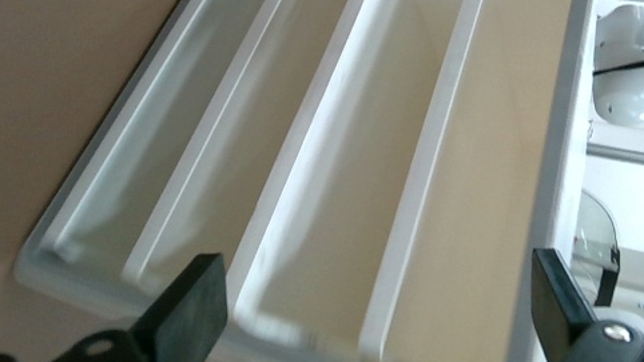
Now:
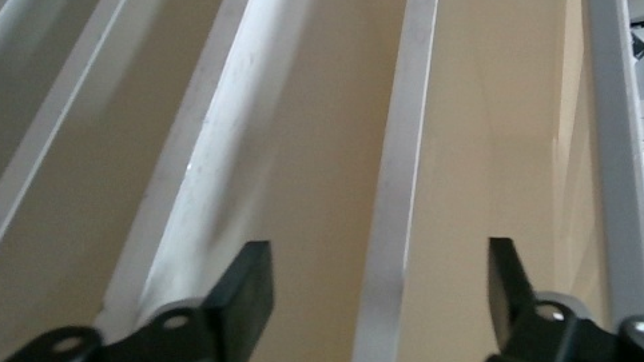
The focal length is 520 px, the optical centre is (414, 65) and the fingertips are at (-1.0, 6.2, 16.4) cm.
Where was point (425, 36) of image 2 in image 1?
[453, 80]
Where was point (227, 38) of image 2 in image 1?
[332, 64]
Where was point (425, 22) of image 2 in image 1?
[454, 69]
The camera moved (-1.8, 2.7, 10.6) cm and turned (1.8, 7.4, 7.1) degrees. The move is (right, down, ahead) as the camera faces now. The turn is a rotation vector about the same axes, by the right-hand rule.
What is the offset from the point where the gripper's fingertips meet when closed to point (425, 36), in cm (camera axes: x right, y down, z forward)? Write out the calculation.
Match in image 1: (453, 80)
Lens distortion: small
Without the rotation = (453, 80) rotated by (-1.8, -7.4, -7.1) degrees = (388, 96)
Shift in y = 96 - 36 = 60 px
Pixels from centre = 96 - 65 = 31 px
Depth = (focal length * move down - pixels from centre * move ahead) / shift = (520 * 2.7 - 31 * 10.6) / 60 = (1404 - 328.6) / 60 = 1075.4 / 60 = 17.9 cm
Right of the camera = (x - centre x) * depth / focal length = (425 - 414) * 17.9 / 520 = 0.4 cm
Down from the camera = (y - centre y) * depth / focal length = (36 - 65) * 17.9 / 520 = -1.0 cm
Offset = (right, down, depth) - fingertips = (0.4, -1.0, 17.9) - (-1.0, 6.2, 16.4) = (1.4, -7.2, 1.5) cm
Between the fingers? no
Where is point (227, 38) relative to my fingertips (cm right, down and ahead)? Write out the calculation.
Match in image 1: (332, 64)
Lens distortion: small
Without the rotation = (332, 64) rotated by (-1.8, -7.4, -7.1) degrees = (263, 95)
Shift in y = 95 - 38 = 57 px
Pixels from centre = 95 - 65 = 30 px
Depth = (focal length * move down - pixels from centre * move ahead) / shift = (520 * 2.7 - 30 * 10.6) / 57 = (1404 - 318) / 57 = 1086 / 57 = 19.1 cm
Right of the camera = (x - centre x) * depth / focal length = (227 - 414) * 19.1 / 520 = -6.9 cm
Down from the camera = (y - centre y) * depth / focal length = (38 - 65) * 19.1 / 520 = -1.0 cm
Offset = (right, down, depth) - fingertips = (-6.9, -1.0, 19.1) - (-1.0, 6.2, 16.4) = (-5.9, -7.2, 2.7) cm
Between the fingers? no
